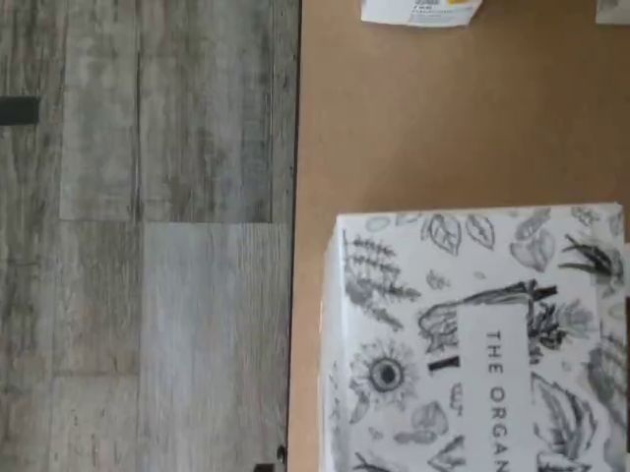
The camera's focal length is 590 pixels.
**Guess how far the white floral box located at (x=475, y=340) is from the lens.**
Approximately 5.0 inches.

